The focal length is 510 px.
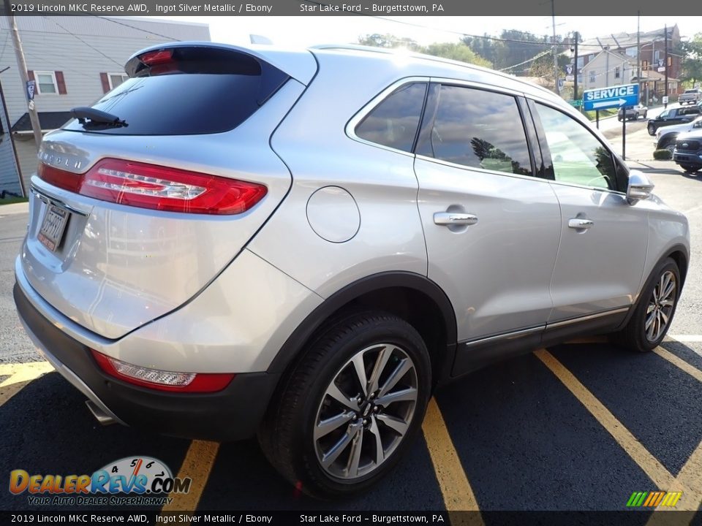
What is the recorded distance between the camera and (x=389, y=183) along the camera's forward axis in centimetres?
208

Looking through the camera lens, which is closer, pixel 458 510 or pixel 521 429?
pixel 458 510

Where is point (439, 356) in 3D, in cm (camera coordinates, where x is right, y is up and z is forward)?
(43, -46, 250)

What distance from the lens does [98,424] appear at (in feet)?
8.74

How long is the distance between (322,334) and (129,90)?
4.65 feet

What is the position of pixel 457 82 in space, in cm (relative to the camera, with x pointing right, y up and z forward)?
(53, 90, 257)

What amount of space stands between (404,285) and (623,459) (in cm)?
154

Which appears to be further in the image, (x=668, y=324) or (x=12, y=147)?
(x=12, y=147)

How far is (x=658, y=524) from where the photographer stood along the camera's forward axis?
219 cm

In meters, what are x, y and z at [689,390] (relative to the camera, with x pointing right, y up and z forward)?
(2.19, -0.83, 3.31)

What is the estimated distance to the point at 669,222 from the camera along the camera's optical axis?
3713mm

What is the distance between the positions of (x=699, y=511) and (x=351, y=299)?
1847 mm

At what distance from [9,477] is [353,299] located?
1.74 metres

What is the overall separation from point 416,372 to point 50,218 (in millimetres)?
1719

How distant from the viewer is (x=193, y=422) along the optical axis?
71.6 inches

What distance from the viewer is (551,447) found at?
105 inches

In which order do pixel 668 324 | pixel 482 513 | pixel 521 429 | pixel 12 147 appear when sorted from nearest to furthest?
pixel 482 513, pixel 521 429, pixel 668 324, pixel 12 147

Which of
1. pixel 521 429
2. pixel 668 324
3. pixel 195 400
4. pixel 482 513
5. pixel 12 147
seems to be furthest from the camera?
pixel 12 147

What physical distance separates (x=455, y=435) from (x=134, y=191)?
6.67ft

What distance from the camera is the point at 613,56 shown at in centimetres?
7744

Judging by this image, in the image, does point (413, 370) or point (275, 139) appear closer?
point (275, 139)

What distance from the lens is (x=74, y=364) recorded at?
1.90m

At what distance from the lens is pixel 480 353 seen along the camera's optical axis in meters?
2.62
